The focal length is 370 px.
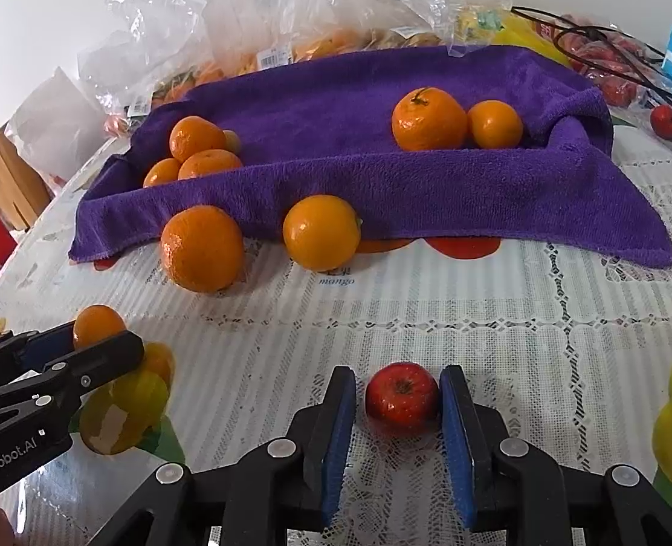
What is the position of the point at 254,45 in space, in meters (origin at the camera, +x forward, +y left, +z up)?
(0.377, 0.107, 0.268)

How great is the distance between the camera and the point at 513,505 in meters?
0.06

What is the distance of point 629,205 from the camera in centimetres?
12.7

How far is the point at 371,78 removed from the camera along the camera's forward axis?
0.31m

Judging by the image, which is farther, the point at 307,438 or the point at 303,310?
the point at 303,310

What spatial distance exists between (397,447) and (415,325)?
0.163 feet

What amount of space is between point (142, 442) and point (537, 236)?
0.20m

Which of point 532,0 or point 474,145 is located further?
point 532,0

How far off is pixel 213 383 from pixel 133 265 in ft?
0.41

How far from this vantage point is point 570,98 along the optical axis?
15.5 cm

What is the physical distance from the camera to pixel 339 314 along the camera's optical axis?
155 millimetres

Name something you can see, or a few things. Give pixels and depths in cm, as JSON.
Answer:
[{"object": "small red fruit", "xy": [402, 399], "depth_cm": 10.3}, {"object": "purple towel", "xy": [451, 187], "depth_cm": 15.4}]

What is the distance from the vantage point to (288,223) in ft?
0.54

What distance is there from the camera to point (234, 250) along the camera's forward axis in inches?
6.74

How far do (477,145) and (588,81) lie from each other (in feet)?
0.49

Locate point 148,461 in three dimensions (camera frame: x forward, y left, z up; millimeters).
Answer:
(124, 80, -74)

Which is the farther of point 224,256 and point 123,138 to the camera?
point 123,138

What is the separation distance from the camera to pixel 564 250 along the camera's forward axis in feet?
0.48
